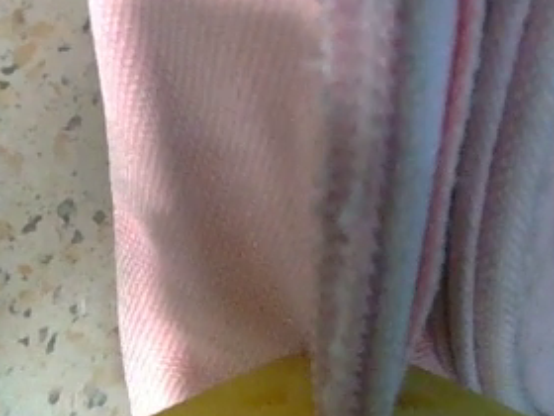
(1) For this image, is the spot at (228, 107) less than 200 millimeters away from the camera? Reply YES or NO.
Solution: YES
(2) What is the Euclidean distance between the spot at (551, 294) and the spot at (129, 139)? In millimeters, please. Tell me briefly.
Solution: About 61 millimeters, straight-line.
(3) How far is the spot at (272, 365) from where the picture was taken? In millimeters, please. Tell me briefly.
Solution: Maybe 89 millimeters.
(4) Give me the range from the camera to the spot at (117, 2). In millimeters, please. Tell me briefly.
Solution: Estimated at 81 millimeters.
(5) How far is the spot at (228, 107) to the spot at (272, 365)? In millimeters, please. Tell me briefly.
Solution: It comes to 30 millimeters.
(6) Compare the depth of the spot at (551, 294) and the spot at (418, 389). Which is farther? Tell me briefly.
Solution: The spot at (551, 294) is the more distant one.
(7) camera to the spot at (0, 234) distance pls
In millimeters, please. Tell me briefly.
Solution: The depth is 98 millimeters.
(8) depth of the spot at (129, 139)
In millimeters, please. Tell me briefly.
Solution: About 89 millimeters from the camera.
